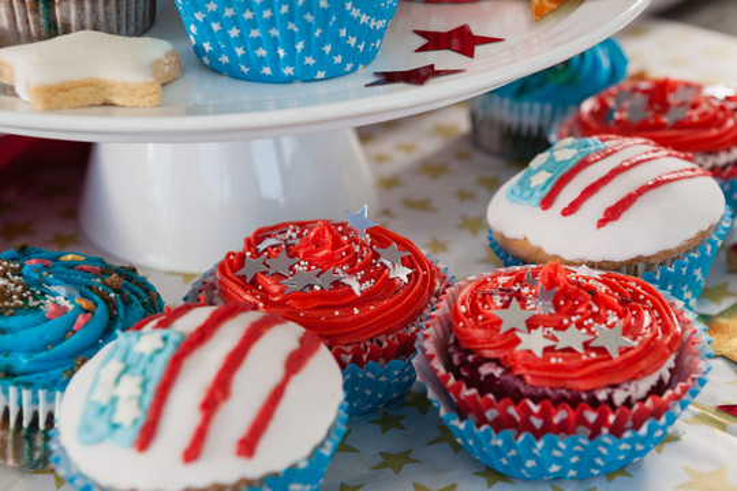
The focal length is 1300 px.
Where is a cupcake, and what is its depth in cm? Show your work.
Location: (560, 368)
Endpoints: (415, 363), (707, 368)
Span in the image = √((707 − 415)² + (368 − 363)²) = 292 px
Real span ≈ 7.4 cm
Distance = focal length × real span / span in the image = 1300 × 7.4 / 292 = 32.9 cm
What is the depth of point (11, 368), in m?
0.329
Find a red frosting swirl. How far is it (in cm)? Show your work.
Location: (569, 310)
Endpoints: (452, 313), (678, 337)
Span in the image = √((678 − 452)² + (337 − 313)²) = 227 px
Real span ≈ 5.9 cm
Distance = focal length × real span / span in the image = 1300 × 5.9 / 227 = 33.8 cm
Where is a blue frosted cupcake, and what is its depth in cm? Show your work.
Location: (542, 101)
Endpoints: (474, 142), (623, 52)
Span in the image = √((623 − 474)² + (142 − 52)²) = 174 px
Real span ≈ 6.5 cm
Distance = focal length × real span / span in the image = 1300 × 6.5 / 174 = 48.6 cm
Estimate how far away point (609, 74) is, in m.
0.491
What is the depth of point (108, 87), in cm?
32.9
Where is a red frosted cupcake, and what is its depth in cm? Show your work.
Location: (339, 295)
Endpoints: (227, 254), (418, 330)
Span in the image = √((418 − 227)² + (330 − 254)²) = 206 px
Real span ≈ 5.7 cm
Distance = focal length × real span / span in the image = 1300 × 5.7 / 206 = 36.0 cm
